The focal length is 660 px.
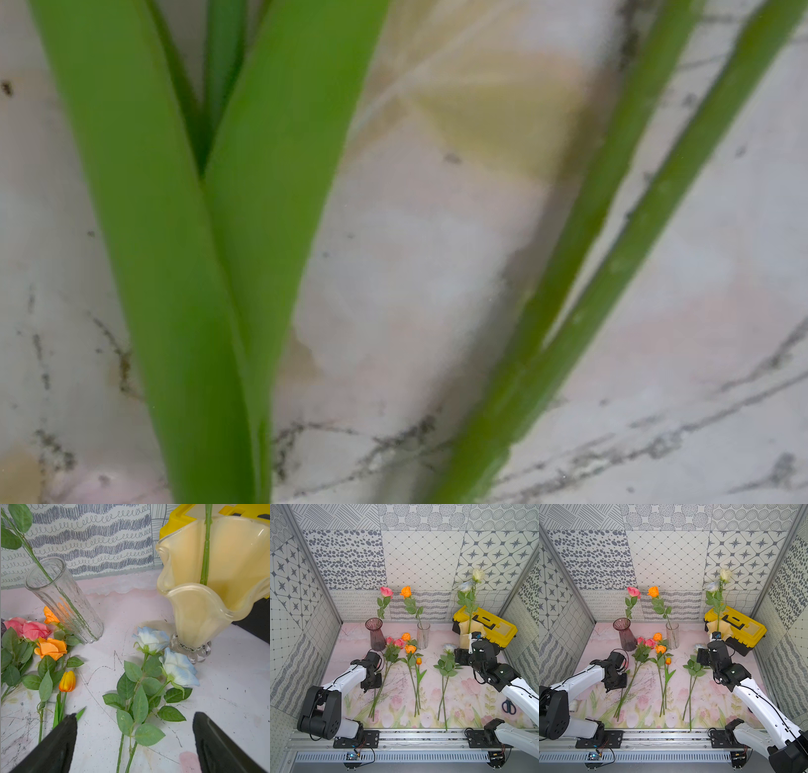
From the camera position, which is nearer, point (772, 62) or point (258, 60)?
point (258, 60)

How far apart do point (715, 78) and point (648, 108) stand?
0.60 inches

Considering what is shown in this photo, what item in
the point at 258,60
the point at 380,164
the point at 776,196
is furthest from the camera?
the point at 776,196

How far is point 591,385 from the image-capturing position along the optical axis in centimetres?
12.3

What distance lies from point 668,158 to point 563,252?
0.068 feet

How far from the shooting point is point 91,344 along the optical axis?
0.096m

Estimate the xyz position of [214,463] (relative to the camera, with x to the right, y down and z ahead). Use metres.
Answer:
(-0.026, 0.027, 0.087)

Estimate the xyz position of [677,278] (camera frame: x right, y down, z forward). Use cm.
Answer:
(4.1, 0.4, 12.2)

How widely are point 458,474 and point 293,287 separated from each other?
47 millimetres

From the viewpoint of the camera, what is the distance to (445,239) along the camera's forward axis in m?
0.108

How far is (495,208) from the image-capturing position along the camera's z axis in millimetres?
109

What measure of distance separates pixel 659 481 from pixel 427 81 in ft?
0.264

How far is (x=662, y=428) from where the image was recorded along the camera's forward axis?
130mm

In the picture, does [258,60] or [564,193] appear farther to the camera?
[564,193]

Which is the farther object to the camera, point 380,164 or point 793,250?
point 793,250

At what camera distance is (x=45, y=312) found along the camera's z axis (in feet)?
0.303

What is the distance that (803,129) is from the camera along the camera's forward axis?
120mm

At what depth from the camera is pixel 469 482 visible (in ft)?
0.375

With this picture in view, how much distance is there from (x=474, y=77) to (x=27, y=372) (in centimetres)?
7.9

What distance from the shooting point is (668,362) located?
0.413 ft

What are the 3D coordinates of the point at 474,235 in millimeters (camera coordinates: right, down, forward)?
(9, -2, 110)

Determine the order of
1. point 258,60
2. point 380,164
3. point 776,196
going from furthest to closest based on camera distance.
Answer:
point 776,196 → point 380,164 → point 258,60

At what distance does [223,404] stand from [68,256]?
0.033m
